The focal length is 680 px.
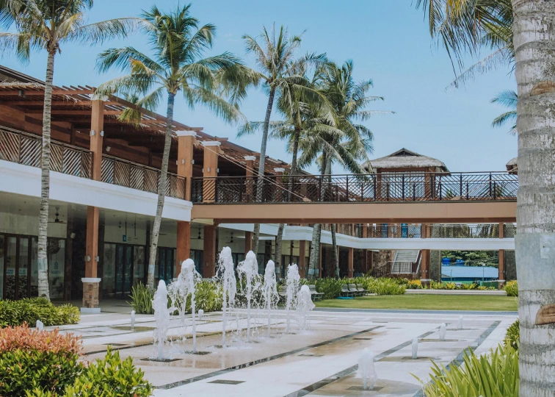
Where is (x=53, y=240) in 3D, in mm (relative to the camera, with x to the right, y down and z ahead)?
(-8669, 1603, 26422)

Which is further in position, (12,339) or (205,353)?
(205,353)

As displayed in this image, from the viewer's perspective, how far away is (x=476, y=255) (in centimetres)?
6850

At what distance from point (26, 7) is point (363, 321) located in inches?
493

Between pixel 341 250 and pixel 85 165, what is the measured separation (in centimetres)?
3523

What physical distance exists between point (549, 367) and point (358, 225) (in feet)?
147

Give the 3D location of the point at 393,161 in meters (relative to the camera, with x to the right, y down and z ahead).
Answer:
(8.67, -2.76, 50.94)

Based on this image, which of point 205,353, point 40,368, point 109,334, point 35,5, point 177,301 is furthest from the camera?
point 177,301

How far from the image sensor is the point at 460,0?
19.4ft

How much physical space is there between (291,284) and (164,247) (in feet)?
40.7

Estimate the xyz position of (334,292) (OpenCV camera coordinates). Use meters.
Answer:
(2.72, 4.48, 32.69)

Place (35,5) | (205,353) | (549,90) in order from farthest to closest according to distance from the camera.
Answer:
(35,5) → (205,353) → (549,90)

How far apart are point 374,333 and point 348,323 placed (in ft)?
9.08

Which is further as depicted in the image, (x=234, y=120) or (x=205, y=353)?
(x=234, y=120)

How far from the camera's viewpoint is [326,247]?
5088cm

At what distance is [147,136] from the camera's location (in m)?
27.7

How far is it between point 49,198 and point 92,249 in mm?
2378

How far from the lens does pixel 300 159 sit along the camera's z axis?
118 feet

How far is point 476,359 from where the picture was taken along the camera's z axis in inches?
241

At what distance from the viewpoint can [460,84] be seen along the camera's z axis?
15.6 m

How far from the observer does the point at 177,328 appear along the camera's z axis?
1656 centimetres

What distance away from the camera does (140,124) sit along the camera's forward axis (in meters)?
24.7

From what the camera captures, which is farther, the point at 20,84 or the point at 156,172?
the point at 156,172
